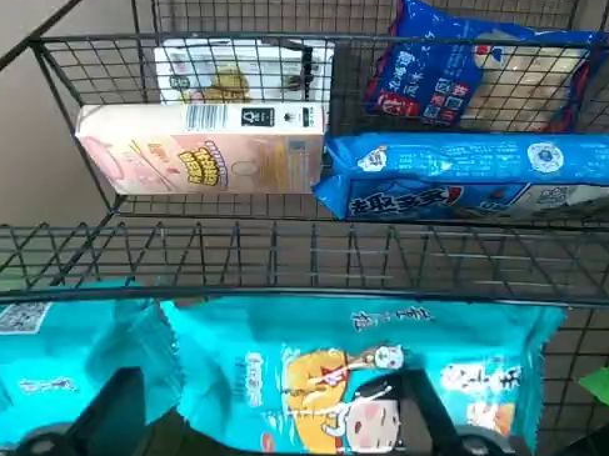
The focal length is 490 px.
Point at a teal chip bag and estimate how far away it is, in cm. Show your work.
Pixel: (288, 374)
Opposite edges: (181, 372), (540, 380)
Apparent size = √((540 - 181)² + (380 - 372)²) = 359 px
Real size ≈ 11.7 cm
Distance = focal length · real size / apparent size = 490 · 11.7 / 359 = 16.0 cm
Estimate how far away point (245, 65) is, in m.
0.42
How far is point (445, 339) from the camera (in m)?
0.15
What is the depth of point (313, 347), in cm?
14.9
